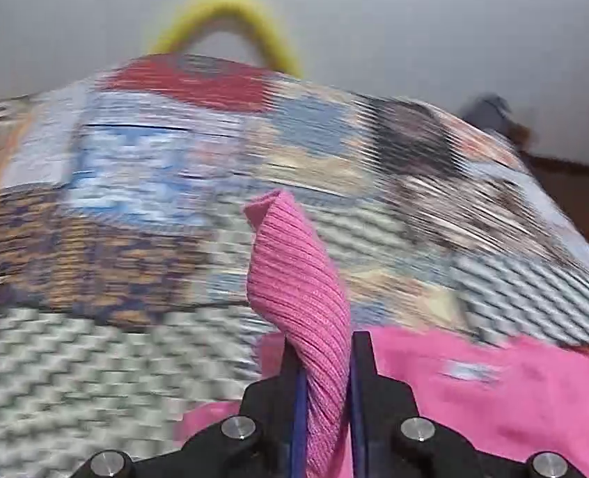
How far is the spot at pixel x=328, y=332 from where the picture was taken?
101 mm

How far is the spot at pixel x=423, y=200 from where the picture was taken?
525 mm

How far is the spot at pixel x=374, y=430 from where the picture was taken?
79 mm

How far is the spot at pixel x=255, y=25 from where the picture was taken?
1230 mm

